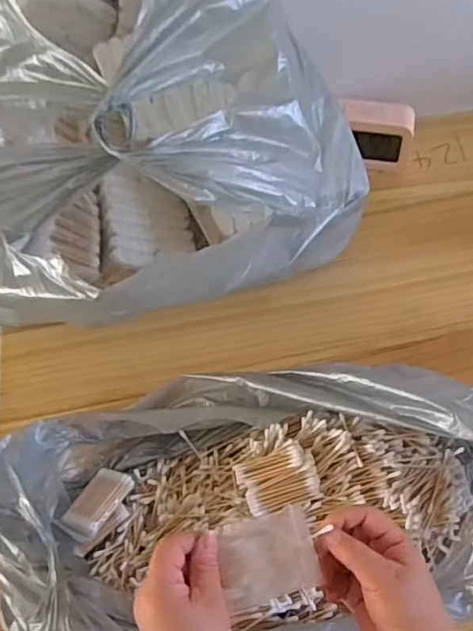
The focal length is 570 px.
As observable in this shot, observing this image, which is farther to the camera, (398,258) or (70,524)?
(398,258)

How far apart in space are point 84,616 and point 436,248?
64.6 centimetres

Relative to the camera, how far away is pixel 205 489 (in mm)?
606

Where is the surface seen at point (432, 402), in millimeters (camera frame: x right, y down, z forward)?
(177, 80, 494)

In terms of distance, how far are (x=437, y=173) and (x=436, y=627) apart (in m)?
0.709

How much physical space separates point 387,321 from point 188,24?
1.300 feet

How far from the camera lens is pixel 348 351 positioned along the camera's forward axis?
0.730m

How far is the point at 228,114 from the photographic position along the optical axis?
1.904ft

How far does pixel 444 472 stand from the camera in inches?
21.92

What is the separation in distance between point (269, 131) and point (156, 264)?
0.206 m

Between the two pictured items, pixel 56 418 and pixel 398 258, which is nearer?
pixel 56 418

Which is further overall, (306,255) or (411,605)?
(306,255)

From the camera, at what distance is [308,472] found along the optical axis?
21.62 inches

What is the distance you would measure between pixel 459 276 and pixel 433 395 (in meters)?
0.331

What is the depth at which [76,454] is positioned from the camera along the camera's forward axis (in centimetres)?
66.6

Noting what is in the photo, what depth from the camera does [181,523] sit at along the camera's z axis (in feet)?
1.890

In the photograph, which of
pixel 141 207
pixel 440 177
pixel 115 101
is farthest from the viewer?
pixel 440 177

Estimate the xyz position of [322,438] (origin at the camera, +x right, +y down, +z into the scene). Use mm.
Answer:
(91, 130, 576)

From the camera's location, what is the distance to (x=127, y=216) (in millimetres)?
717

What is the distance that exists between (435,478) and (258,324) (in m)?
0.322

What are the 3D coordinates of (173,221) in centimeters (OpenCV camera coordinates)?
(-7.5, -10.8, 75.3)

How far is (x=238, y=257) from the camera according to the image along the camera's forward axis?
559 millimetres

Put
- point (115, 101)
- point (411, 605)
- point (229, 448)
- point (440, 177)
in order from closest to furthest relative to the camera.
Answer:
point (411, 605) < point (115, 101) < point (229, 448) < point (440, 177)
